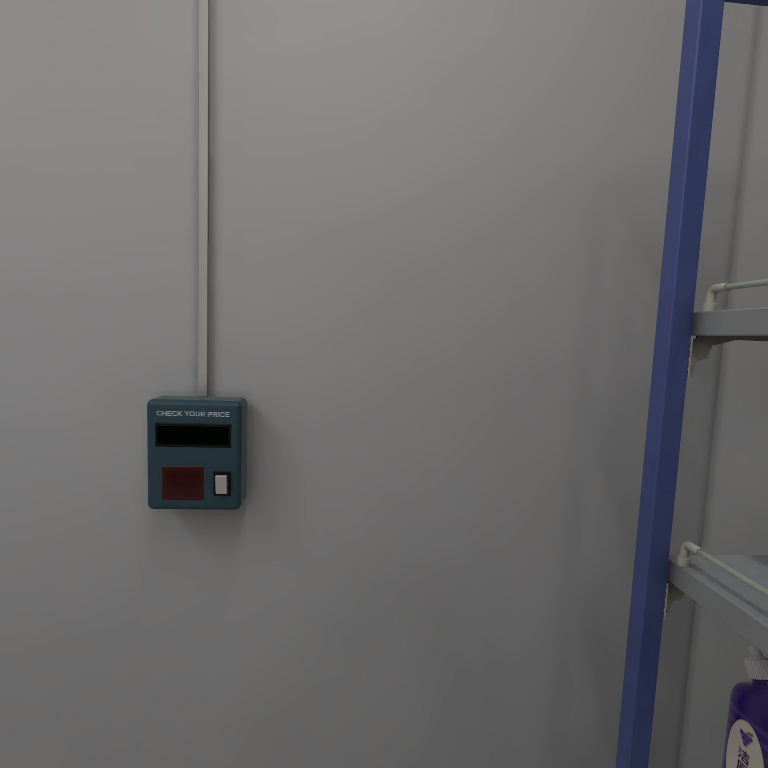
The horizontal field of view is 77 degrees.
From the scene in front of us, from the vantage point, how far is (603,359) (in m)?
1.07

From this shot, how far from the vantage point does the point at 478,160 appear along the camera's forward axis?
100.4 cm

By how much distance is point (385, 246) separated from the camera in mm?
1005

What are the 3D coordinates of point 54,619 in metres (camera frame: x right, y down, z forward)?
(-0.698, 0.499, 1.025)

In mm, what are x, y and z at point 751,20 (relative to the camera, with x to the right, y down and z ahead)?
(776, -767, 1022)

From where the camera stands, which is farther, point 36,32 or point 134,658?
point 134,658

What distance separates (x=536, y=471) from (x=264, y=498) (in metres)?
0.60

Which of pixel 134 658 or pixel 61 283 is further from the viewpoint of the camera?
pixel 134 658

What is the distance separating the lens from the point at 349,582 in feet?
3.52

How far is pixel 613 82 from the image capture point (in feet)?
3.32

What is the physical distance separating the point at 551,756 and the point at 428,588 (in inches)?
20.85

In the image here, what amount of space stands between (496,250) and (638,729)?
2.814 feet

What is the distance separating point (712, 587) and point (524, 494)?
1.607 feet

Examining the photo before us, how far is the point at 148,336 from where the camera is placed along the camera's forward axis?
98.4 centimetres

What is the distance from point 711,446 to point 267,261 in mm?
1073

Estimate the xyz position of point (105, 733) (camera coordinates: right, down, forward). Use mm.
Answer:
(-610, 765, 1059)

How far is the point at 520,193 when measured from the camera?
40.06 inches

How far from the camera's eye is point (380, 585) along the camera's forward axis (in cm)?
107.8

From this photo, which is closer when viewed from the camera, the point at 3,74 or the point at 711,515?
the point at 3,74

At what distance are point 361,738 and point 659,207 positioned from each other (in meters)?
1.36

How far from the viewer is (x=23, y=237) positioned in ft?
3.10
